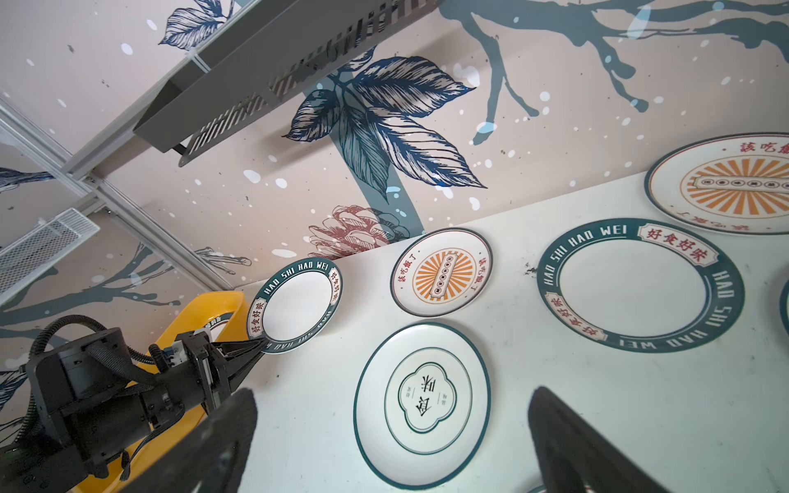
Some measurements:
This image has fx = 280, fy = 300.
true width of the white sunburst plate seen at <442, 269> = 7 inches
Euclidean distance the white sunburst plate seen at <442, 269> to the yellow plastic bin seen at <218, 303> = 22 inches
